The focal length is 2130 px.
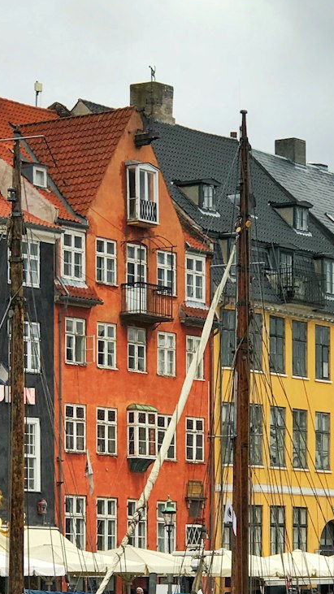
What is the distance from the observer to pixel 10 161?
3027 inches

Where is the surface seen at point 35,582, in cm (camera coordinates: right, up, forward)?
(-416, -902, 6711)

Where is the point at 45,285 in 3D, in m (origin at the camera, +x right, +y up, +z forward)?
(-4.27, 0.40, 74.77)

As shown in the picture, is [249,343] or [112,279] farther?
[112,279]

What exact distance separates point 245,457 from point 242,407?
1288mm

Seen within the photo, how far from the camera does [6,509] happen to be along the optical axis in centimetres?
6900

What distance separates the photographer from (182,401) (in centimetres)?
5233

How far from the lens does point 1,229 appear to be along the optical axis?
72.4m

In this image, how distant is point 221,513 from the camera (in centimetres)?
5890

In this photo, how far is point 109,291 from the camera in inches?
3088

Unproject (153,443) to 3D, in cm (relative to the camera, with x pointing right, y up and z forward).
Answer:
(-48, -546, 7959)

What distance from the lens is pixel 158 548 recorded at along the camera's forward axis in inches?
3073

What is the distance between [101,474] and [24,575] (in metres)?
24.4

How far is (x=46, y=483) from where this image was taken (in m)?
73.1

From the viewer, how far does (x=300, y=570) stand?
6927 centimetres

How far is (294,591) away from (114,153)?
17.6 m

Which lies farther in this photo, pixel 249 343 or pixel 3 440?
pixel 3 440

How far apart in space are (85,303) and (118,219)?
4646 mm

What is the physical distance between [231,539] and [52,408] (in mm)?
7860

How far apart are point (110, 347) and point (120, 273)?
2.92m
